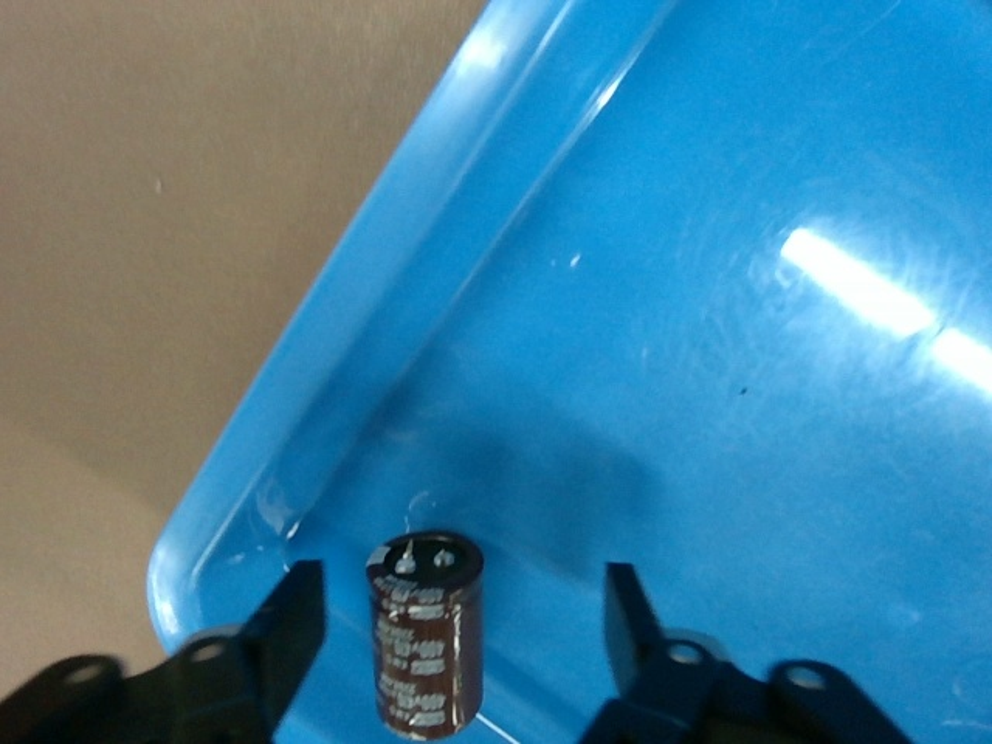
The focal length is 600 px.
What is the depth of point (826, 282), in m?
0.135
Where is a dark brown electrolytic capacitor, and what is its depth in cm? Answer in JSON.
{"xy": [423, 633], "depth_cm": 13.4}
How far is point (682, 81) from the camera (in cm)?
12.8
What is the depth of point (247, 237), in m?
0.158
